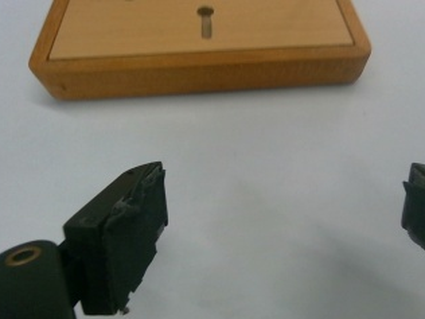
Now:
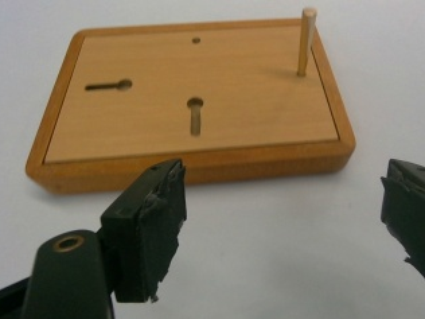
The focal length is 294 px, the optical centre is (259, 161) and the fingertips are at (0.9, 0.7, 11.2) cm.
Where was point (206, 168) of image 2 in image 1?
[218, 68]
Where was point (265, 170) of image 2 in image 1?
[278, 74]
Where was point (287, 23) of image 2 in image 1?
out of view
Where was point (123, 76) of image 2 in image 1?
out of view
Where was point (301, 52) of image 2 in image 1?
out of view
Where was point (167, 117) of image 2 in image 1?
[177, 22]
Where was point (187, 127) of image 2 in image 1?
[198, 31]
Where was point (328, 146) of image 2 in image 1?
[344, 49]
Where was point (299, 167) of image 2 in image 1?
[313, 73]
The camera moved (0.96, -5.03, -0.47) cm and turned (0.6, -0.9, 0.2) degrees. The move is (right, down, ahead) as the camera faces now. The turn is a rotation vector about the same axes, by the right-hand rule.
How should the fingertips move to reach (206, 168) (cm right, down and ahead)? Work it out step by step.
Same point in image 1: (218, 68)
Lens distortion: small
Corrected for the turn = (218, 68) rotated by (-0.6, 0.9, -0.2) degrees = (223, 72)
Shift in y = 72 - 168 = -96 px
Pixels from centre = 72 - 161 = -89 px
Depth = (focal length * move down - pixels from centre * move ahead) / shift = (294 * (-5.03) - (-89) * (-0.47)) / (-96) = (-1478.82 - 41.83) / (-96) = -1520.65 / (-96) = 15.8 cm
Right of the camera = (x - centre x) * depth / focal length = (206 - 259) * 15.8 / 294 = -2.8 cm
Down from the camera = (y - centre y) * depth / focal length = (168 - 161) * 15.8 / 294 = 0.4 cm
From the fingertips = (right, down, depth) - fingertips = (-2.8, 0.4, 15.8) - (0.9, 0.7, 11.2) = (-3.7, -0.3, 4.6) cm
Would closing now pinch that exact spot? no
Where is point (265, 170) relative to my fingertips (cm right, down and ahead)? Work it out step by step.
Same point in image 1: (278, 74)
Lens distortion: small
Corrected for the turn = (278, 74) rotated by (-0.6, 0.9, -0.2) degrees = (282, 77)
Shift in y = 77 - 170 = -93 px
Pixels from centre = 77 - 161 = -84 px
Depth = (focal length * move down - pixels from centre * move ahead) / shift = (294 * (-5.03) - (-84) * (-0.47)) / (-93) = (-1478.82 - 39.48) / (-93) = -1518.3 / (-93) = 16.3 cm
Right of the camera = (x - centre x) * depth / focal length = (265 - 259) * 16.3 / 294 = 0.3 cm
Down from the camera = (y - centre y) * depth / focal length = (170 - 161) * 16.3 / 294 = 0.5 cm
From the fingertips = (right, down, depth) - fingertips = (0.3, 0.5, 16.3) - (0.9, 0.7, 11.2) = (-0.6, -0.2, 5.1) cm
Would closing now pinch that exact spot? no
